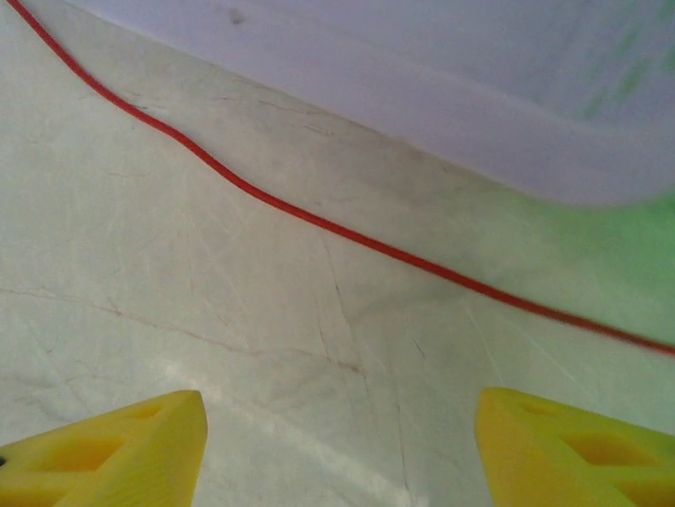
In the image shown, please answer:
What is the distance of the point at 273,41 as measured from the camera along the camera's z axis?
141mm

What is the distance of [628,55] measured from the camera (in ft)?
0.390

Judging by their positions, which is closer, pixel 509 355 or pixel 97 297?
pixel 509 355

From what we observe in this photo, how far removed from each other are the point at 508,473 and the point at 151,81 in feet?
0.542

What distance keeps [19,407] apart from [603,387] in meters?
0.225

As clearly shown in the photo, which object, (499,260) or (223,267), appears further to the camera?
(223,267)

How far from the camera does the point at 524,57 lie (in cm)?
12.3

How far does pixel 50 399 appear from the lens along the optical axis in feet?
0.566

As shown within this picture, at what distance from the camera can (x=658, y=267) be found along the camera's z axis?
120 millimetres

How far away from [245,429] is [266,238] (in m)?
0.071

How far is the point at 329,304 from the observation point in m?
0.143

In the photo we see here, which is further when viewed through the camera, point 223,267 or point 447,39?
point 223,267

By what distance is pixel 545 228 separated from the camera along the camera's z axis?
0.127 metres

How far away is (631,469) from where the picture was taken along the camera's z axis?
0.059m

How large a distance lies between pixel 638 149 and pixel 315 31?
10.6 cm

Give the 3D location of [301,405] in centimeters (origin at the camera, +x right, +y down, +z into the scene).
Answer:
(-1.1, 5.3, 14.8)

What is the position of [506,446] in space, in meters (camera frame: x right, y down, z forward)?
(0.033, 0.037, 0.079)

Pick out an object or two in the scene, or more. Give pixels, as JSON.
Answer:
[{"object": "stray red cable", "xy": [316, 219]}]
